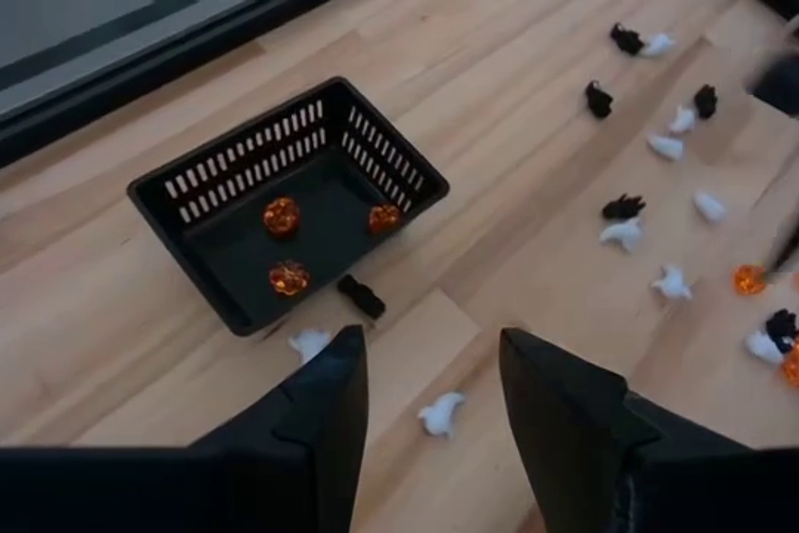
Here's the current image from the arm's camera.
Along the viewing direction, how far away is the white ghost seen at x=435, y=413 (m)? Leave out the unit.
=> 0.287
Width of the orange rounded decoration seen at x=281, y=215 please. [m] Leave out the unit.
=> 0.024
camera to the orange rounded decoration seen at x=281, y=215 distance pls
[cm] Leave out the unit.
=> 32.0
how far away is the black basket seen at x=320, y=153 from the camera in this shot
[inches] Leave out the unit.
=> 13.9
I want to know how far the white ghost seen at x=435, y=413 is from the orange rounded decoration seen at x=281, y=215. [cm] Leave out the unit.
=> 16.2
